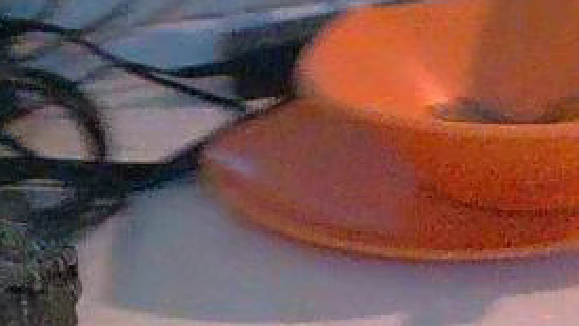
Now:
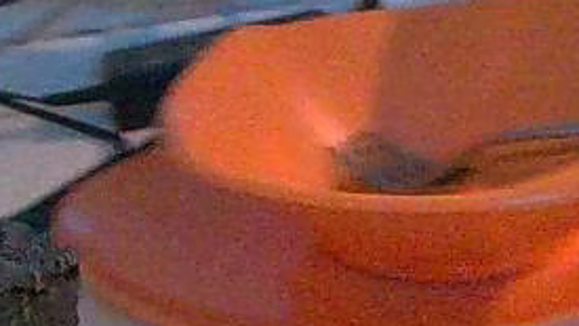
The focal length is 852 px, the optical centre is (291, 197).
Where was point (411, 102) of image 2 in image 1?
[503, 71]
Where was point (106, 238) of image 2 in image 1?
[246, 175]
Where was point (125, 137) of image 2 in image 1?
[247, 104]
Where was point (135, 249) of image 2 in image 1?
[271, 183]
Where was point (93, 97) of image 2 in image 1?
[217, 71]
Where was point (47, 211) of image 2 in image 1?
[195, 156]
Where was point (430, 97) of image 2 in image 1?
[520, 68]
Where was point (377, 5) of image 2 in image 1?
out of view
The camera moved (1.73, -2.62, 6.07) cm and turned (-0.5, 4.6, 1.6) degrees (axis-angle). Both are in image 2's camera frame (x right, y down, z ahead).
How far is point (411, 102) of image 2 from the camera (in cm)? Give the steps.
Same point in image 1: (503, 71)
Lens distortion: small
Without the rotation = (503, 71) rotated by (0.5, -4.6, -1.6) degrees = (428, 61)
Shift in y = 61 − 102 = -41 px
Pixels from centre = 61 − 197 = -136 px
Depth = (focal length × move down − pixels from centre × move ahead) / shift = (852 × (-2.62) − (-136) × 6.07) / (-41) = (-2232.24 − (-825.52)) / (-41) = -1406.72 / (-41) = 34.3 cm
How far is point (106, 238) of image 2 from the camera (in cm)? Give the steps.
Same point in image 1: (246, 175)
Lens distortion: small
Without the rotation = (246, 175) rotated by (0.5, -4.6, -1.6) degrees = (176, 170)
Shift in x = 176 − 106 = 70 px
Pixels from centre = 176 − 291 = -115 px
Depth = (focal length × move right − pixels from centre × move ahead) / shift = (852 × 1.73 − (-115) × 6.07) / 70 = (1473.96 − (-698.05)) / 70 = 2172.01 / 70 = 31.0 cm
